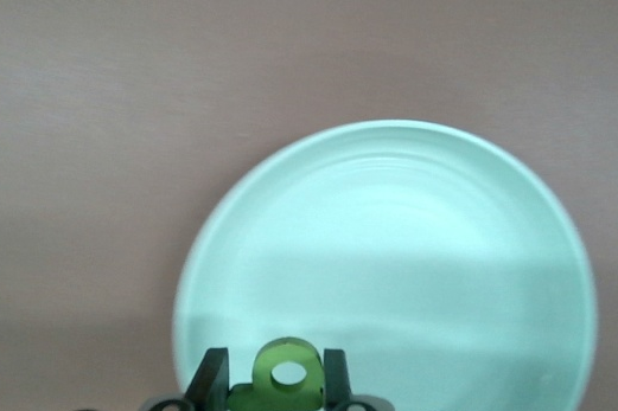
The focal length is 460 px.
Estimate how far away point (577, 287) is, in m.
0.22
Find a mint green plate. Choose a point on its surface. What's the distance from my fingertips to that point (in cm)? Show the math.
Where the fingertips would meet: pixel (277, 377), depth ≈ 16.4 cm
Mint green plate: pixel (395, 243), depth ≈ 23.4 cm
Ahead = object depth − fingertip depth = 23.4 − 16.4 = 7.0 cm
Right of the fingertips ≈ 5.5 cm
Down from the fingertips ≈ -4.3 cm
Distance = √(ahead² + right² + down²) = √(7.0² + 5.5² + (-4.3)²) = 9.9 cm
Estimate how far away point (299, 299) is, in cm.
23.2
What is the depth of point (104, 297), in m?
0.23
